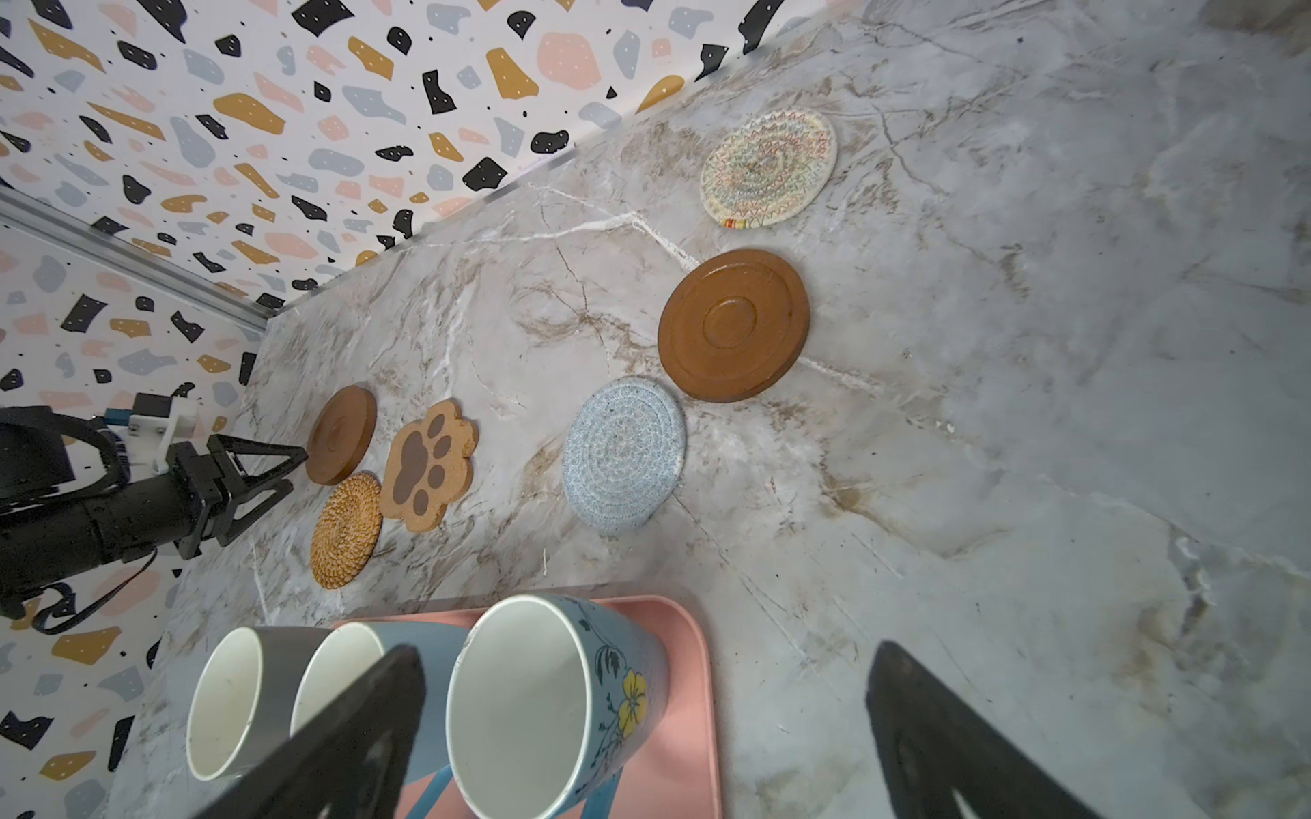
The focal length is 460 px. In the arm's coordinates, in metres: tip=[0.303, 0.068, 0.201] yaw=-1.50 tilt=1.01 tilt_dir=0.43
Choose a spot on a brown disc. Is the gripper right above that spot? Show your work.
Brown disc: at (735, 319)
Going straight down, the gripper lands at: (813, 650)
Error right in the image ≈ -0.020 m
Error up in the image ≈ 0.197 m
Image right, in the arm's axes = (cos(yaw), sin(yaw)) = (cos(-1.50), sin(-1.50)) = (0.071, -0.997)
Image up, in the arm's axes = (-sin(yaw), cos(yaw)) = (0.997, 0.071)
Move = error right × image right + error up × image up = -0.020 × (0.071, -0.997) + 0.197 × (0.997, 0.071) = (0.195, 0.034) m
Target = tip + move = (0.303, 0.068) + (0.195, 0.034) = (0.498, 0.102) m
Distance to move = √(0.195² + 0.034²) = 0.198 m
Lined up (within 0.02 m)? 0.198 ≥ 0.02, so no
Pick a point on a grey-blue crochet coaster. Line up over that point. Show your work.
Grey-blue crochet coaster: at (625, 445)
Going straight down, the gripper lands at: (813, 650)
Error right in the image ≈ -0.109 m
Error up in the image ≈ 0.125 m
Image right, in the arm's axes = (cos(yaw), sin(yaw)) = (cos(-1.50), sin(-1.50)) = (0.071, -0.997)
Image up, in the arm's axes = (-sin(yaw), cos(yaw)) = (0.997, 0.071)
Move = error right × image right + error up × image up = -0.109 × (0.071, -0.997) + 0.125 × (0.997, 0.071) = (0.117, 0.118) m
Target = tip + move = (0.303, 0.068) + (0.117, 0.118) = (0.420, 0.186) m
Distance to move = √(0.117² + 0.118²) = 0.166 m
Lined up before moving (within 0.02 m)? 0.166 ≥ 0.02, so no
